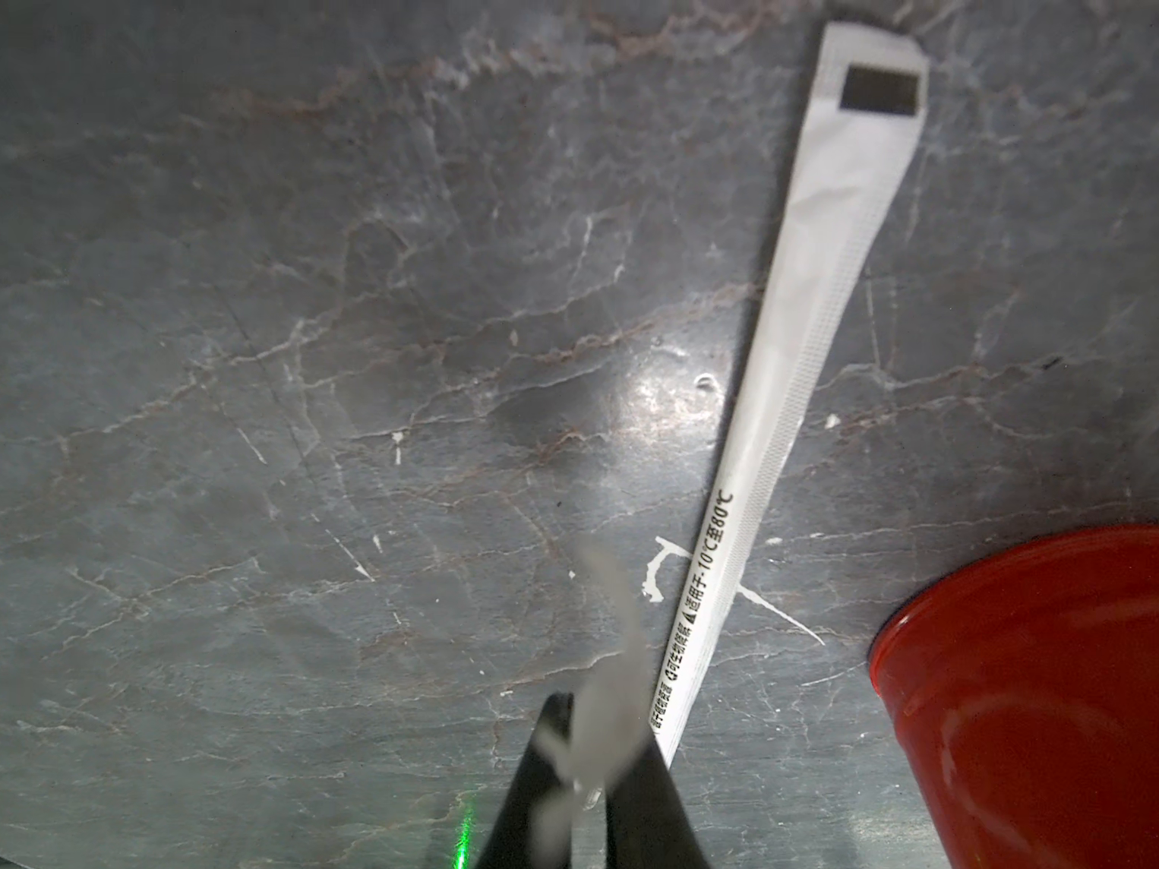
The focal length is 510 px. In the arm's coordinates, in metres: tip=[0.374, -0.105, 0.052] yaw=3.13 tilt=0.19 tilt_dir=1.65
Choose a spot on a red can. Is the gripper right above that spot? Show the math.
Red can: at (1095, 678)
Where the gripper would land: (587, 553)
Error right in the image ≈ 0.102 m
Error up in the image ≈ -0.003 m
Image right, in the arm's axes = (cos(yaw), sin(yaw)) = (cos(3.13), sin(3.13)) = (-1.000, 0.012)
Image up, in the arm's axes = (-sin(yaw), cos(yaw)) = (-0.012, -1.000)
Move = error right · image right + error up · image up = 0.102 · (-1.000, 0.012) + (-0.003) · (-0.012, -1.000) = (-0.102, 0.004) m
Target = tip + move = (0.374, -0.105) + (-0.102, 0.004) = (0.272, -0.101) m
Length of the move = √((-0.102)² + 0.004²) = 0.102 m
Lined up (within 0.02 m)? 0.102 ≥ 0.02, so no
